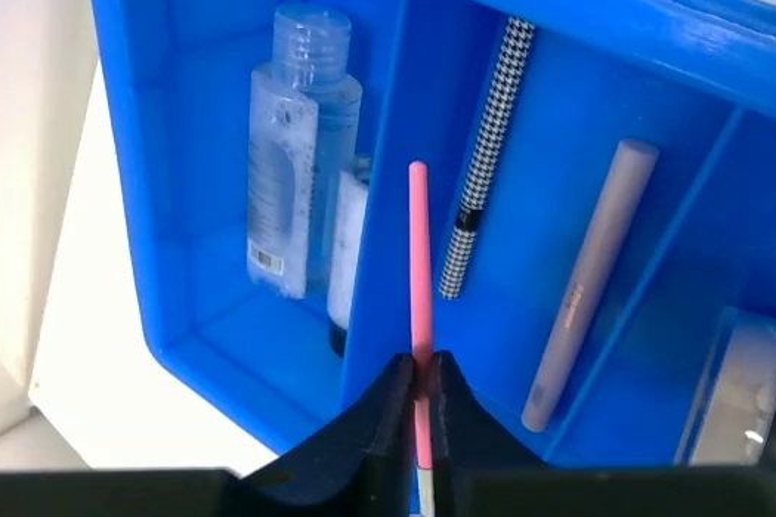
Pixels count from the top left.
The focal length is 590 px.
How far must I push the gripper forward so the fingertips line up with the checked dark pencil located at (487,149)?
8.7 cm forward.
Do I correct left or right to get aligned with the pale stick located at (590,284)?
Right, as far as I can tell.
Robot, how far are your fingertips from the thin pink stick located at (420,268)?
Around 2.4 cm to the thin pink stick located at (420,268).
Give the along-axis distance from the fingertip plane to the pale stick located at (590,284).
Looks like 4.9 cm.
Verify: TCP axis passes within 4 cm of the checked dark pencil located at (487,149).
Yep
